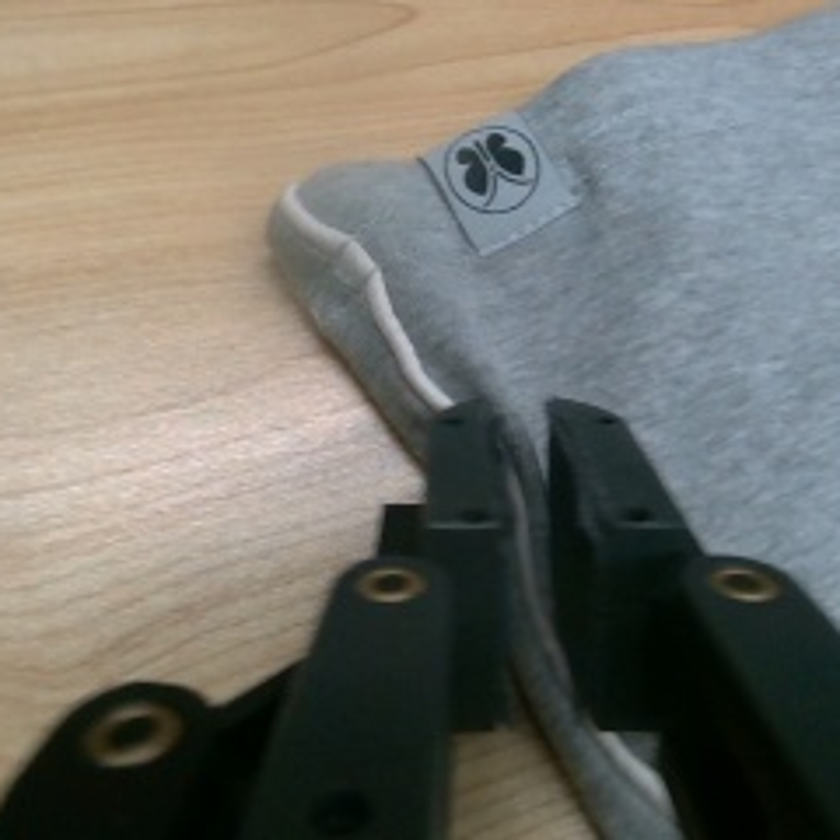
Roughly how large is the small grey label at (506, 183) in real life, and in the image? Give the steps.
Real size ~ 1.8 cm
Opposite edges: (476, 130), (532, 228)
Size in the image = sqrt((532 - 476)**2 + (228 - 130)**2) = 113 px
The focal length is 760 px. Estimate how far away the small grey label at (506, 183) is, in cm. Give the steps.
Depth = focal length * real size / size in the image = 760 * 1.8 / 113 = 12.1 cm
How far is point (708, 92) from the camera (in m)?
0.133
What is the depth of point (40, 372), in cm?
11.3
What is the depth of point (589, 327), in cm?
10.5
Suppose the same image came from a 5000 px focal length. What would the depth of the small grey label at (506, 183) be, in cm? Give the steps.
Depth = focal length * real size / size in the image = 5000 * 1.8 / 113 = 79.6 cm
